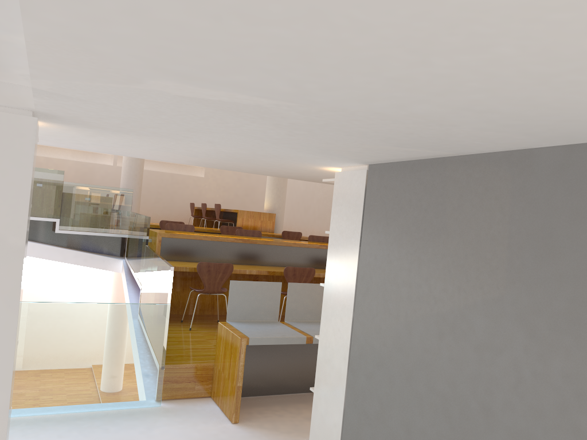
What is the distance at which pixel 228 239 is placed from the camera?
6.07m

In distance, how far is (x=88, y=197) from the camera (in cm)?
825

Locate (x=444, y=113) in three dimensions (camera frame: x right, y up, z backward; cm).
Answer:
(43, 31, -146)

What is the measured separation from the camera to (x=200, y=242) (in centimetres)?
594

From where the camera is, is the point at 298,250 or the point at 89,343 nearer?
the point at 89,343

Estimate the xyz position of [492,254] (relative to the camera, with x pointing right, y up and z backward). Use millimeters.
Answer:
(777, -133, -1988)

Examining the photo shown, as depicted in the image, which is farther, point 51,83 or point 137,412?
point 137,412

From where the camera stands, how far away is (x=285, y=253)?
21.1ft

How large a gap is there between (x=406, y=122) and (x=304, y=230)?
35.7ft

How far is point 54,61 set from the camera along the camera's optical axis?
1.31 metres

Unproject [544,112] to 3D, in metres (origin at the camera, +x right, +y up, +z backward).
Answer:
(0.67, 0.28, -1.35)

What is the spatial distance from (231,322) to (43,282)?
9.08m

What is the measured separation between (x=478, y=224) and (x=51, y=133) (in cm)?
229

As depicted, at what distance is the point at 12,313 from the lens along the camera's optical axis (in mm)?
2100

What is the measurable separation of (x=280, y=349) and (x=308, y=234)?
8082 mm

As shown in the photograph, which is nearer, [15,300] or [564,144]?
[564,144]

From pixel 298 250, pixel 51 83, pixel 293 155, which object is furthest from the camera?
pixel 298 250

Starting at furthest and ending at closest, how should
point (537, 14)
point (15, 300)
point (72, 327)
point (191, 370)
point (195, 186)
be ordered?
point (195, 186) → point (191, 370) → point (72, 327) → point (15, 300) → point (537, 14)

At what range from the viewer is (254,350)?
13.7ft

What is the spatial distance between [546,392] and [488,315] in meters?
0.34

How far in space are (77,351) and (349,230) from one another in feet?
6.84

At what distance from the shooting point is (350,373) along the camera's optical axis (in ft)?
9.17

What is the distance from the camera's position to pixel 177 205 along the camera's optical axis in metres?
12.6
